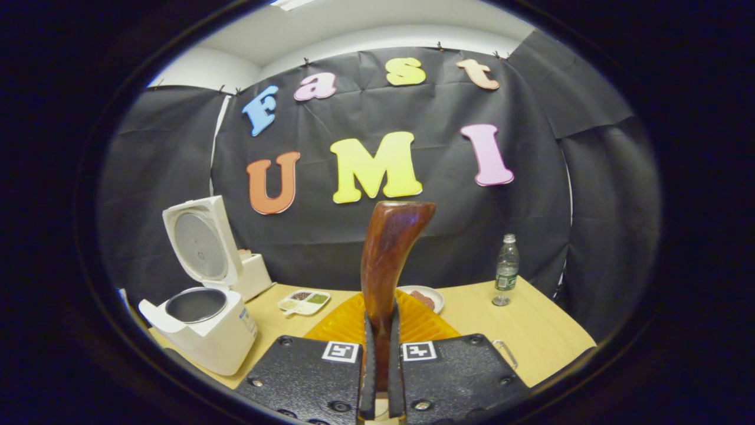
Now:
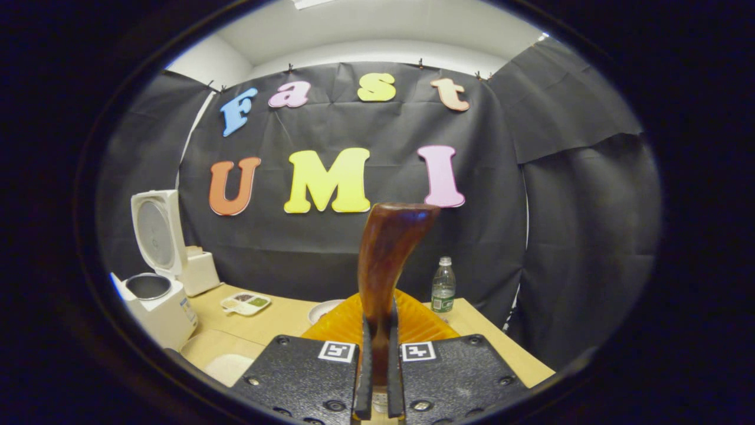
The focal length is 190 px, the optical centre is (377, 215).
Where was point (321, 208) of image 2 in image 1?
[372, 194]
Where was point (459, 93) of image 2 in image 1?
[486, 72]
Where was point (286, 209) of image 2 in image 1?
[336, 199]
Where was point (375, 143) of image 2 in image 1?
[416, 125]
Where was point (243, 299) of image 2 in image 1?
[301, 298]
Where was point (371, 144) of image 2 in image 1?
[413, 127]
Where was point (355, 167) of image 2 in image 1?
[402, 150]
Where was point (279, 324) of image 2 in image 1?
hidden
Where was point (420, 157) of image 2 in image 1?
[465, 137]
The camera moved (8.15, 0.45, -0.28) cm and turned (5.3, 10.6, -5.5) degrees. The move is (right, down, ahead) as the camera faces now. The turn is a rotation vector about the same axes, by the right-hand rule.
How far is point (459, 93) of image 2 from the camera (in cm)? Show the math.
In image 1: (486, 72)
Lens distortion: too large to triangulate
Depth by eye ~ 79.6 cm
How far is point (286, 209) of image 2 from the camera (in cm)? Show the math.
In image 1: (336, 199)
Lens distortion: too large to triangulate
Depth by eye ~ 73.8 cm
